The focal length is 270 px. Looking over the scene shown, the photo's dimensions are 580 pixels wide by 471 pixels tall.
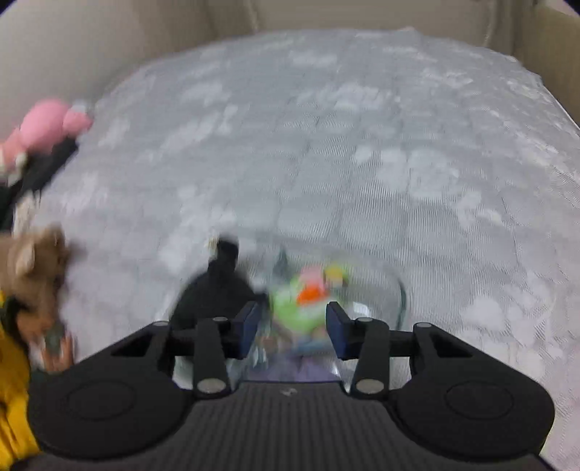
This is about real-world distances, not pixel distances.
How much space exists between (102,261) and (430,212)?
0.439 meters

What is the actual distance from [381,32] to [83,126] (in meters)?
1.148

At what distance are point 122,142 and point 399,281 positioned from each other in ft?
2.147

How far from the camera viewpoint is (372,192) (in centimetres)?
30.6

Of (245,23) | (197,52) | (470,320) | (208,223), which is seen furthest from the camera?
(245,23)

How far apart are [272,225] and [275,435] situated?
26.8cm

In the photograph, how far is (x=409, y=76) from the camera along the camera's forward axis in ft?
1.557

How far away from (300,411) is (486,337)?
23.3 cm

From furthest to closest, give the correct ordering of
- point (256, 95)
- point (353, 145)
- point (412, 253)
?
point (256, 95) > point (353, 145) > point (412, 253)

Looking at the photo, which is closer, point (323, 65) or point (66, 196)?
point (66, 196)

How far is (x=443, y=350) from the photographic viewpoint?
0.074 metres

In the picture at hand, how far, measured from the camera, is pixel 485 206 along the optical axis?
265mm

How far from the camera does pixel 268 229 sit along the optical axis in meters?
0.302

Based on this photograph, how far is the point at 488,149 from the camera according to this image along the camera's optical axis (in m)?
0.317

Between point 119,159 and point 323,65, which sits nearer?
point 119,159

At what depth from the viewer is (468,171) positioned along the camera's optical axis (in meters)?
0.299

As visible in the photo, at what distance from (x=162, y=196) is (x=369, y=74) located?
499 millimetres

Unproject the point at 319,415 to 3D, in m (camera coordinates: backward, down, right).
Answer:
(-0.049, 0.036, 0.006)

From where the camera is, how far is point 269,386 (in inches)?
2.29

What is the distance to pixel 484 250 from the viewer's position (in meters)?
0.236

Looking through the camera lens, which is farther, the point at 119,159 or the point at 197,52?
the point at 197,52

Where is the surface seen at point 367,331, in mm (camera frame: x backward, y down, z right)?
(-88, 30, 27)

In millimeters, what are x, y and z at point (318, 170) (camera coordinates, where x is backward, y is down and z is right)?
(-342, -96, 37)
